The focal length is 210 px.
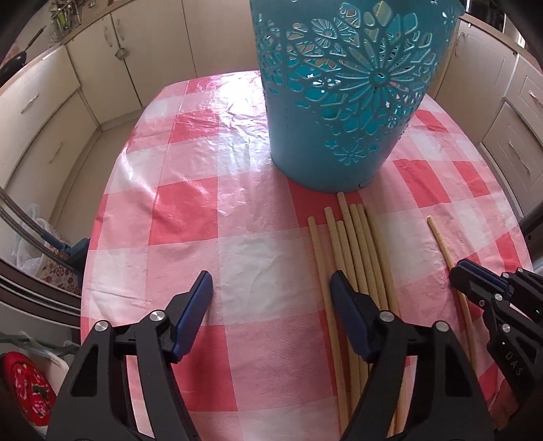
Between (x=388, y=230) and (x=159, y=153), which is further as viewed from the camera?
(x=159, y=153)

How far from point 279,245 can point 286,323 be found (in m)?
0.049

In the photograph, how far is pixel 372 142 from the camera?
104 millimetres

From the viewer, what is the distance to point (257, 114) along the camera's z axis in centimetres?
20.6

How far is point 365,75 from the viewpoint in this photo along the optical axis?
66 mm

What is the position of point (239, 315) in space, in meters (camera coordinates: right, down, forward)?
(-0.018, 0.055, 0.111)

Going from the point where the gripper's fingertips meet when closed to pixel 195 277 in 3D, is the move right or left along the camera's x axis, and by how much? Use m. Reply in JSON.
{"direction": "left", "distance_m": 0.047}

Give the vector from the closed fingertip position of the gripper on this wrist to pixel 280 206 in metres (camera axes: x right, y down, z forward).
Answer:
(0.008, -0.044, 0.018)

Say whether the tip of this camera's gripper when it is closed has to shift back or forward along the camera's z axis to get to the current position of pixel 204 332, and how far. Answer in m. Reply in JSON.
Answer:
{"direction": "back", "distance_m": 0.025}

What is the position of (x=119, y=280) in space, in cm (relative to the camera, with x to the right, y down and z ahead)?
(-10.8, 4.3, 11.7)

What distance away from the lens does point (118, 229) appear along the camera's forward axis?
13.7cm

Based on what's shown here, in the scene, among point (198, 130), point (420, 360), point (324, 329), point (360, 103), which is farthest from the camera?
point (198, 130)

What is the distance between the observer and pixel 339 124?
0.313 ft

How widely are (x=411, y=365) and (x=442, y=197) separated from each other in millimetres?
152

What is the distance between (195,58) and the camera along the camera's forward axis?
0.737 m

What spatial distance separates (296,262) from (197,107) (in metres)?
0.216

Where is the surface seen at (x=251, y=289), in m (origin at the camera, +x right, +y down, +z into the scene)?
(-0.011, 0.041, 0.119)

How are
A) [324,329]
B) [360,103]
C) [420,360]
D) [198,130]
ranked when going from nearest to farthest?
[420,360] → [360,103] → [324,329] → [198,130]

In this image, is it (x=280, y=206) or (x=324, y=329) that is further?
(x=280, y=206)

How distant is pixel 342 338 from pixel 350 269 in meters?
0.044

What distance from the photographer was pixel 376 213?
0.474 feet

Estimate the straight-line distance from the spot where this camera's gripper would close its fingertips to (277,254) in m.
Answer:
0.014

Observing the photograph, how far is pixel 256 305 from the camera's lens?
4.50 inches

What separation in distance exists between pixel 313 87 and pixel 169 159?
0.146 metres

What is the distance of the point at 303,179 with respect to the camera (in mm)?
151

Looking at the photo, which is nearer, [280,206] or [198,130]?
[280,206]

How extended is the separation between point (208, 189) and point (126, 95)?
120.3 cm
